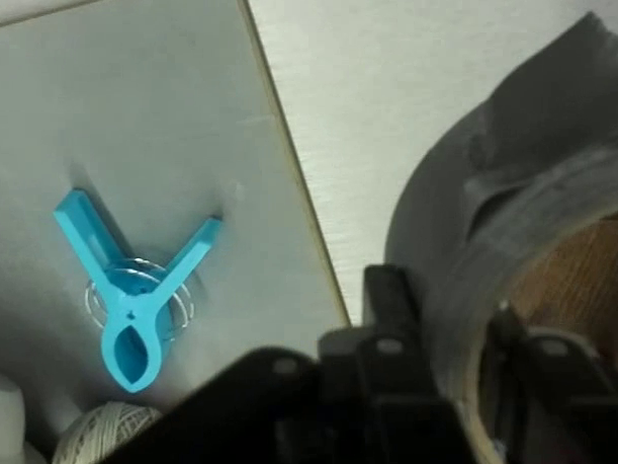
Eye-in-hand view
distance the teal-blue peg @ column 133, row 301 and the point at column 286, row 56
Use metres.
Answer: Roughly 0.152 metres.
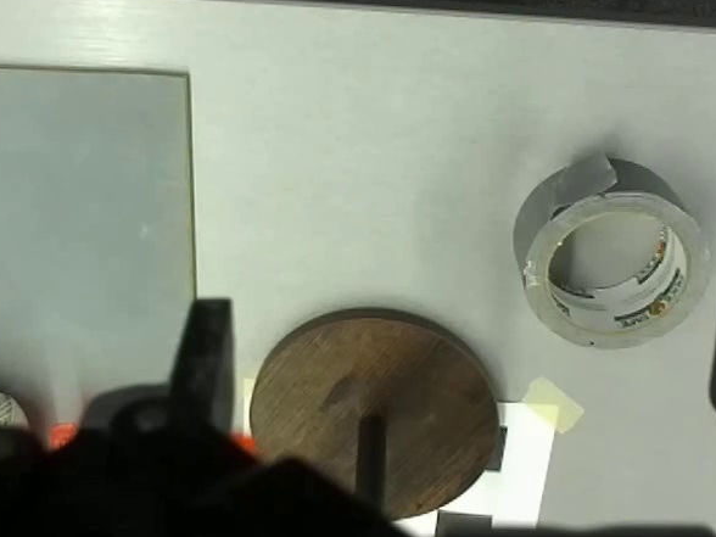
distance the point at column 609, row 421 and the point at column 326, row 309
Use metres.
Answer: Roughly 0.208 metres.
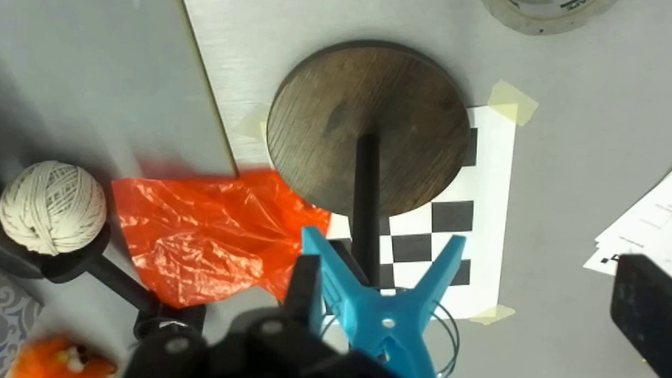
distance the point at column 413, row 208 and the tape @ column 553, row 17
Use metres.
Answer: Roughly 0.209 metres.
